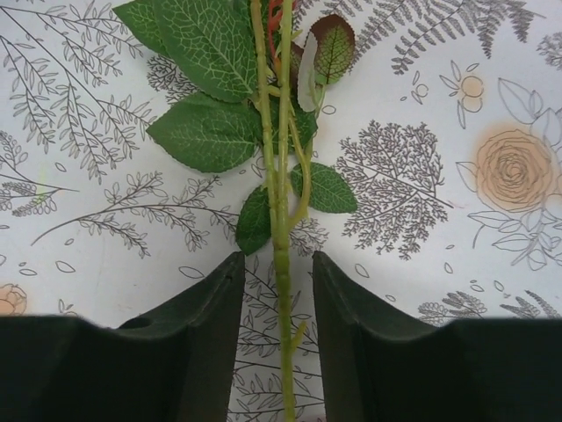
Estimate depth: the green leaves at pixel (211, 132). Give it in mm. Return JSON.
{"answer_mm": 137}
